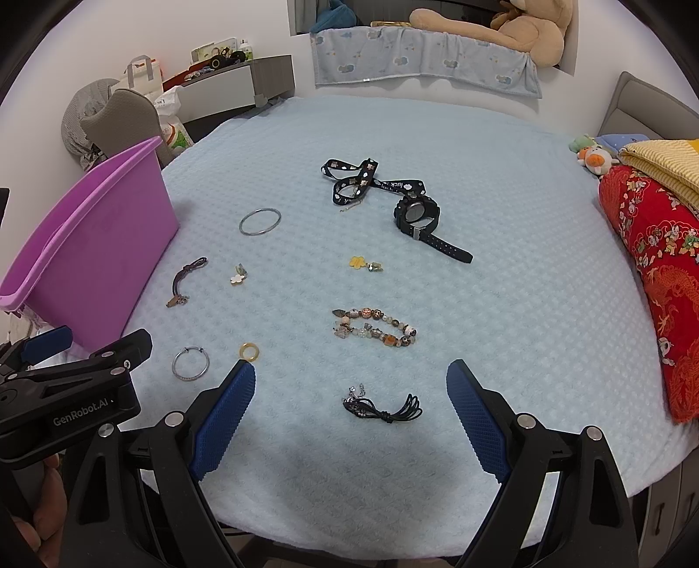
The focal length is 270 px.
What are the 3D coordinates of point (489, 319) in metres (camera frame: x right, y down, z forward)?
(0.163, 0.024, 0.285)

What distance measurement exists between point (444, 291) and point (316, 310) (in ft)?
0.51

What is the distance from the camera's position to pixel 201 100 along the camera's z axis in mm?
768

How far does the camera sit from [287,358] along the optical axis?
26.6 centimetres

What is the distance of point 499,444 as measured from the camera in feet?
0.21

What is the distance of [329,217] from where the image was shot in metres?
0.41

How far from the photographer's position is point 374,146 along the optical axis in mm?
585

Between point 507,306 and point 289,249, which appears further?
point 289,249

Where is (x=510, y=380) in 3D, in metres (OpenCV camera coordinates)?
(0.169, 0.087, 0.239)

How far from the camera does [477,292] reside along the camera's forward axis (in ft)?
1.01

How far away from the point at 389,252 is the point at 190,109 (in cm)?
117.1

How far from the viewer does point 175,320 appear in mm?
297

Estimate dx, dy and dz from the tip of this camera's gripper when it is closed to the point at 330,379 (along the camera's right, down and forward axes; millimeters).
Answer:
(-21, 43, 123)

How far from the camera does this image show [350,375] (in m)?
0.25

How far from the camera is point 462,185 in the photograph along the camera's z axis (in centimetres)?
46.8

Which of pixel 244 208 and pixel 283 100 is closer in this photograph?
pixel 244 208

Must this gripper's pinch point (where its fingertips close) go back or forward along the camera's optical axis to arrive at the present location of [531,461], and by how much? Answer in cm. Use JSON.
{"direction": "back", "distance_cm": 7.8}

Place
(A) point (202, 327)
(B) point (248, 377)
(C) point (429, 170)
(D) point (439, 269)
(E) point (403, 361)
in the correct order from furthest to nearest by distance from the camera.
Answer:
(C) point (429, 170) > (D) point (439, 269) > (A) point (202, 327) > (E) point (403, 361) > (B) point (248, 377)

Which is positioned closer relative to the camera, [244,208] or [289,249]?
[289,249]

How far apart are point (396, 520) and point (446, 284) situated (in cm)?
26.8

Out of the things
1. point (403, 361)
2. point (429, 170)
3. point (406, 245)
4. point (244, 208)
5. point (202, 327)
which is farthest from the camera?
point (429, 170)

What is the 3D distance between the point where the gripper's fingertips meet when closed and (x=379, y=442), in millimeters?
126

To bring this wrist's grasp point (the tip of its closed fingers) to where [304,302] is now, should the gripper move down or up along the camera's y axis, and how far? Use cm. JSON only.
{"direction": "up", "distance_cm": 3.2}

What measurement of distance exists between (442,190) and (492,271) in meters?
0.21

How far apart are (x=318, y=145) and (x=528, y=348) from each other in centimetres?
63.6

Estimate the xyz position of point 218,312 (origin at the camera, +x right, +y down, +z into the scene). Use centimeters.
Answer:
(-16.5, 1.7, 30.3)

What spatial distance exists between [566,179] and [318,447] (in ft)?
2.92
